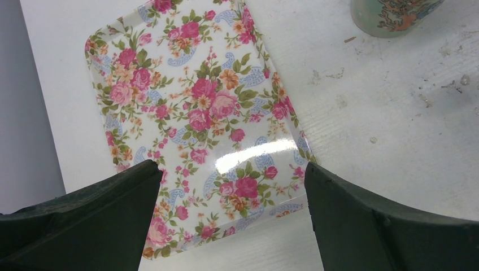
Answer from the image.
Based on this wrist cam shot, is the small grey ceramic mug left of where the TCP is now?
no
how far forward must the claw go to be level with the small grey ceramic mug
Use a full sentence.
Projected onto the approach axis, the distance from the fingertips to the small grey ceramic mug comes to 14.1 centimeters.
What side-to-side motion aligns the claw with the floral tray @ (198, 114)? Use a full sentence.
The lateral move that lines the hand up with the floral tray is 4.2 centimeters to the left.
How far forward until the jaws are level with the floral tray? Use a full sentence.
For the fingertips to be even with the floral tray, the arm must advance 12.0 centimeters.
